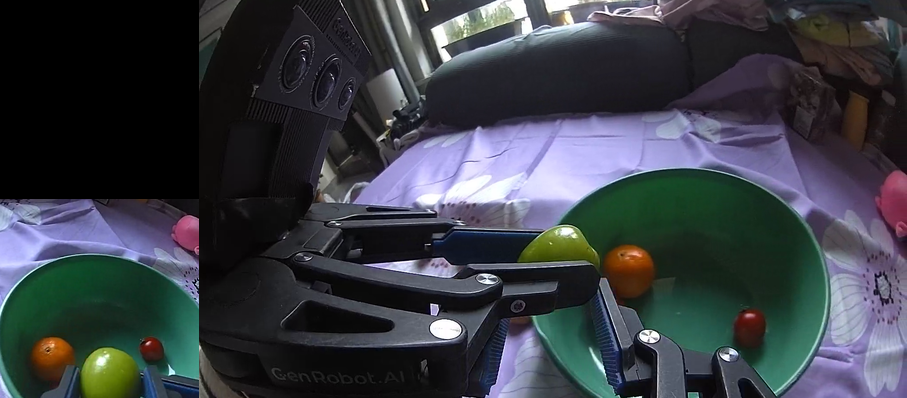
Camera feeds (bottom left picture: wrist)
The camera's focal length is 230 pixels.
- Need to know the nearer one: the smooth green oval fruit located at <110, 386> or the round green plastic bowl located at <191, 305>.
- The smooth green oval fruit.
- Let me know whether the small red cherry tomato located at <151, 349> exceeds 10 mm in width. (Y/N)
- Y.
